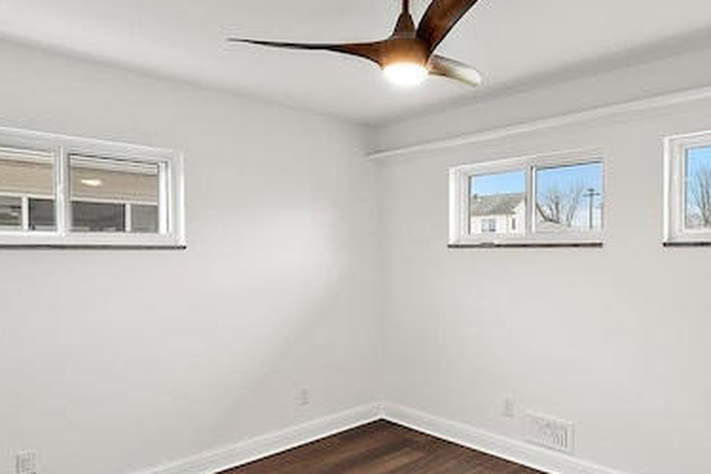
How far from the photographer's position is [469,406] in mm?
3744

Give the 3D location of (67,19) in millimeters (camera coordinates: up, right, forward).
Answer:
(948, -1240, 2643)

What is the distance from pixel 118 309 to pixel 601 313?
275 cm

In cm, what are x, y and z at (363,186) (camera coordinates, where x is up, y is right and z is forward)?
(39, 9, 440)

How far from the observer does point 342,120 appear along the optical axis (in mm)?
4287

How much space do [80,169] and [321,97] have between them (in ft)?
4.82

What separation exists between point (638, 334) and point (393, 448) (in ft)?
6.07

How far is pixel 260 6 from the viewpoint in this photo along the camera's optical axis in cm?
240

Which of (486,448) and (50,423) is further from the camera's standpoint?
(486,448)

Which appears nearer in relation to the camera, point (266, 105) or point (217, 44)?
point (217, 44)

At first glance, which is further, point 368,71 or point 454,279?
point 454,279

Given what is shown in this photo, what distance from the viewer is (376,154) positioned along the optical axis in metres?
4.36

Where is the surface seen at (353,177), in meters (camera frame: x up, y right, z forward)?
(0.46, 0.01, 4.34)

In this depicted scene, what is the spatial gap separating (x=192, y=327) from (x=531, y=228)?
226cm

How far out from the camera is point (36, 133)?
301cm

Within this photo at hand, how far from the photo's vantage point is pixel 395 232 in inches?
172

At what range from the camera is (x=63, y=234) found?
3118 mm

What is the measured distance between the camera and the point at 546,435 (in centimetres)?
321

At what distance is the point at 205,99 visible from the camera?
11.8ft

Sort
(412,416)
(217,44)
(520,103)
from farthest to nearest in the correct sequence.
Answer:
(412,416) > (520,103) > (217,44)

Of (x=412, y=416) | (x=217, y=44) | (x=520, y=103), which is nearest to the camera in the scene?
(x=217, y=44)

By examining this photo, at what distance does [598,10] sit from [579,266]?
1.45 metres

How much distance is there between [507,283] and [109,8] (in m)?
2.60
